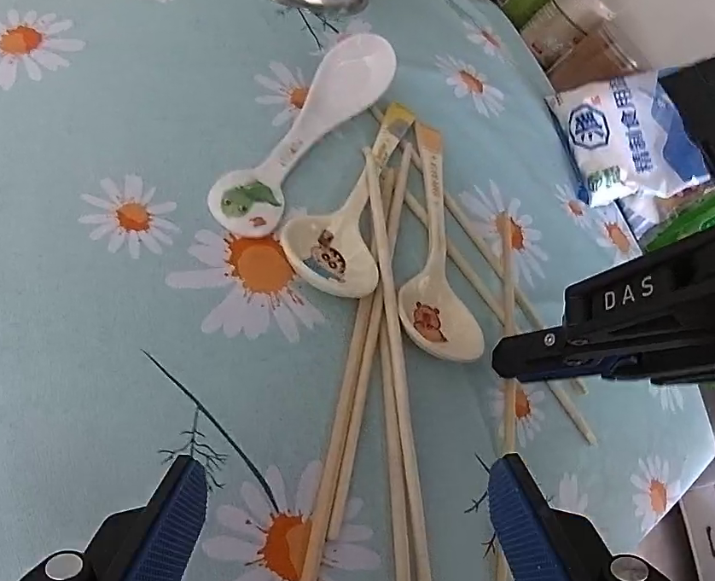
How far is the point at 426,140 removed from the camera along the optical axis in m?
0.281

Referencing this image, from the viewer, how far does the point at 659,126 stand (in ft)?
1.174

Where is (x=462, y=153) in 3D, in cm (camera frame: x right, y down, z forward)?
(6.3, -8.3, 30.7)

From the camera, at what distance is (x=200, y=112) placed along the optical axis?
222 mm

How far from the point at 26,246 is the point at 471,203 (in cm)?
22.3

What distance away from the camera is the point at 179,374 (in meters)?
0.166

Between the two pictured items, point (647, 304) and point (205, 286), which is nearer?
point (647, 304)

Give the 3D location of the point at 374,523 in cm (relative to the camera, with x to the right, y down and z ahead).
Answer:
(0.6, 8.3, 17.6)

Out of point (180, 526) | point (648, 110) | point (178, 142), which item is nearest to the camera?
point (180, 526)

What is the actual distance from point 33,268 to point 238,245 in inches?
3.11

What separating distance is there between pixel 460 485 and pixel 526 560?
0.395ft

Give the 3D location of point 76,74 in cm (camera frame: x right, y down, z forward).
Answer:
(-12.4, -9.9, 19.7)

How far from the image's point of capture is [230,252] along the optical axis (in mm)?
198

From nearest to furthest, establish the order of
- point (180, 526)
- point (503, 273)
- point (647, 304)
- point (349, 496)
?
1. point (180, 526)
2. point (647, 304)
3. point (349, 496)
4. point (503, 273)

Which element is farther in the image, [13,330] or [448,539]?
[448,539]

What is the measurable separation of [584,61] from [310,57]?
10.20 inches

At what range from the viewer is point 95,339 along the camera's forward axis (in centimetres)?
15.7

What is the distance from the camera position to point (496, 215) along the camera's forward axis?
29.6cm

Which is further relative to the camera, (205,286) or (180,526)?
(205,286)

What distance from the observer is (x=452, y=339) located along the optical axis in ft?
0.750

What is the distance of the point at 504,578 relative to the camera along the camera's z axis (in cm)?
19.0

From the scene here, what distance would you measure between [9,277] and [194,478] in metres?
0.103

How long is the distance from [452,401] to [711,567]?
1.933 m
